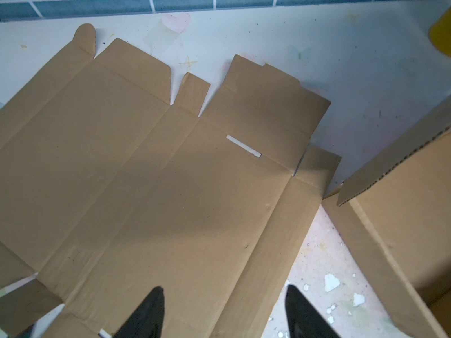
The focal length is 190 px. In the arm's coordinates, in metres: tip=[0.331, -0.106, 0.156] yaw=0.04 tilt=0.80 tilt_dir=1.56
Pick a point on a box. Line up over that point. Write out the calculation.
Box: pixel (415, 211)
Spot straight below the gripper: (215, 270)
Gap right in the image ~ 0.275 m
Gap up in the image ~ 0.067 m
Image right, in the arm's axes = (cos(yaw), sin(yaw)) = (cos(0.04), sin(0.04)) = (0.999, 0.040)
Image up, in the arm's axes = (-sin(yaw), cos(yaw)) = (-0.040, 0.999)
Move = gap right * image right + gap up * image up = 0.275 * (0.999, 0.040) + 0.067 * (-0.040, 0.999) = (0.272, 0.078) m
New position = tip + move = (0.331, -0.106) + (0.272, 0.078) = (0.603, -0.028) m
Length of the move = sqrt(0.272**2 + 0.078**2) = 0.283 m
Lined up to begin with (within 0.02 m)? 0.283 >= 0.02, so no
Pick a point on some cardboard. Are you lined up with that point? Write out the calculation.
Cardboard: pixel (129, 202)
Spot straight below the gripper: (215, 270)
Gap right in the image ~ -0.115 m
Gap up in the image ~ 0.080 m
Image right, in the arm's axes = (cos(yaw), sin(yaw)) = (cos(0.04), sin(0.04)) = (0.999, 0.040)
Image up, in the arm's axes = (-sin(yaw), cos(yaw)) = (-0.040, 0.999)
Move = gap right * image right + gap up * image up = -0.115 * (0.999, 0.040) + 0.080 * (-0.040, 0.999) = (-0.118, 0.075) m
New position = tip + move = (0.331, -0.106) + (-0.118, 0.075) = (0.213, -0.031) m
Length of the move = sqrt((-0.118)**2 + 0.075**2) = 0.140 m
Lined up (within 0.02 m)? 0.140 >= 0.02, so no
